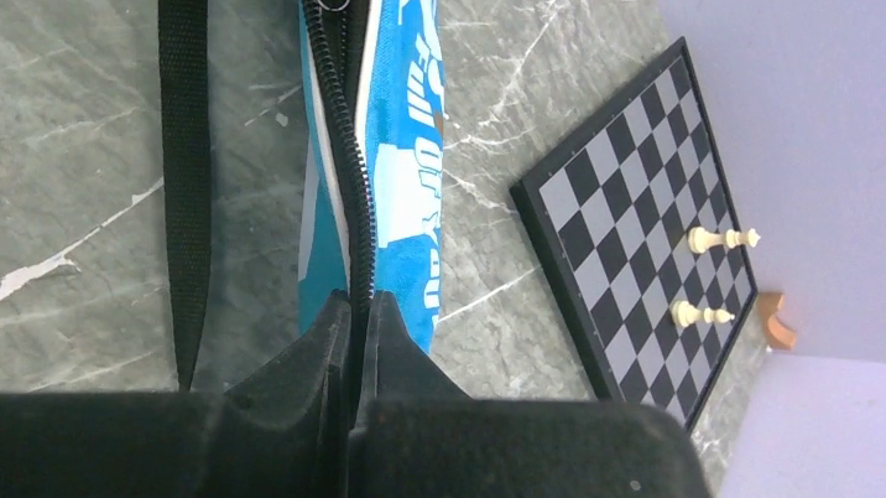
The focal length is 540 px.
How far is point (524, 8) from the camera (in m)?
0.414
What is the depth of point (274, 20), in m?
0.283
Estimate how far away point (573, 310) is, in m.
0.402
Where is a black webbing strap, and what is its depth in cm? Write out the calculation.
Pixel: (187, 69)
Edge pixels: (164, 164), (211, 164)
Apparent span = 211 - 164 = 47 px
Real span ≈ 2.1 cm
Depth = focal length × real span / apparent span = 540 × 2.1 / 47 = 24.1 cm
